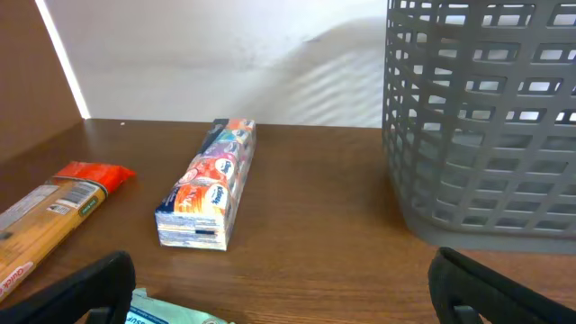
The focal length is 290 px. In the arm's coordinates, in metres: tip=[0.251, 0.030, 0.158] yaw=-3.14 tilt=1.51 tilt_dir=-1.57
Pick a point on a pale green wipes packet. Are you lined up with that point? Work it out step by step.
Pale green wipes packet: at (153, 310)
Where the gripper would land, going straight down: below the image
Gap right in the image ≈ -0.108 m
Gap up in the image ≈ 0.075 m
Image right, in the arm's axes = (cos(yaw), sin(yaw)) = (cos(-3.14), sin(-3.14)) = (-1.000, -0.002)
Image up, in the arm's axes = (-sin(yaw), cos(yaw)) = (0.002, -1.000)
Move = gap right * image right + gap up * image up = -0.108 * (-1.000, -0.002) + 0.075 * (0.002, -1.000) = (0.108, -0.075) m
Goal = tip + move = (0.251, 0.030) + (0.108, -0.075) = (0.359, -0.045) m
Length of the move = sqrt(0.108^2 + (-0.075)^2) = 0.131 m
Lined up (within 0.02 m)? 0.131 >= 0.02, so no
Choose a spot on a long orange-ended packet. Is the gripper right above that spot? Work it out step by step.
Long orange-ended packet: at (42, 217)
Where the gripper would land, going straight down: below the image
Gap right in the image ≈ -0.282 m
Gap up in the image ≈ 0.187 m
Image right, in the arm's axes = (cos(yaw), sin(yaw)) = (cos(-3.14), sin(-3.14)) = (-1.000, -0.002)
Image up, in the arm's axes = (-sin(yaw), cos(yaw)) = (0.002, -1.000)
Move = gap right * image right + gap up * image up = -0.282 * (-1.000, -0.002) + 0.187 * (0.002, -1.000) = (0.282, -0.186) m
Goal = tip + move = (0.251, 0.030) + (0.282, -0.186) = (0.533, -0.156) m
Length of the move = sqrt(0.282^2 + (-0.186)^2) = 0.338 m
Lined up (within 0.02 m)? 0.338 >= 0.02, so no
